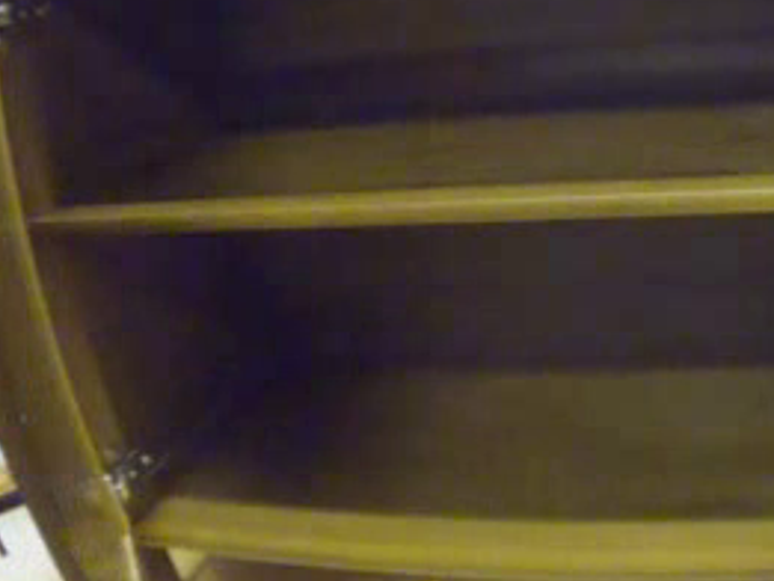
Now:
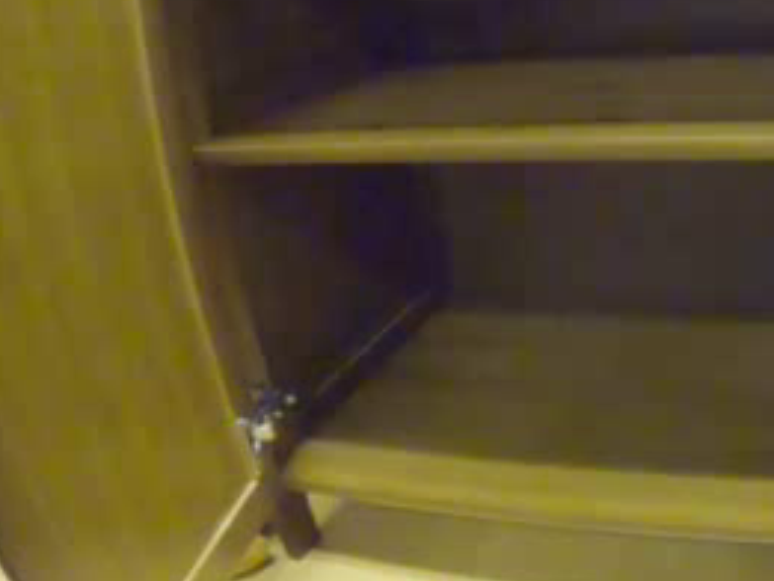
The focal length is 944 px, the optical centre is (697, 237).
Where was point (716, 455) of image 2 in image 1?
[554, 500]
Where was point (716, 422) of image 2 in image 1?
[554, 468]
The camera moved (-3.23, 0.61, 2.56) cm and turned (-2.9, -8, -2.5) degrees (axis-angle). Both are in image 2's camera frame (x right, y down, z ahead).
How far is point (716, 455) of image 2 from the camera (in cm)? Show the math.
Same point in image 1: (554, 500)
Lens distortion: too large to triangulate
Depth by eye: about 64.8 cm
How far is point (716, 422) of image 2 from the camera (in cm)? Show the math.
Same point in image 1: (554, 468)
Lens distortion: too large to triangulate
Depth by eye: about 68.5 cm
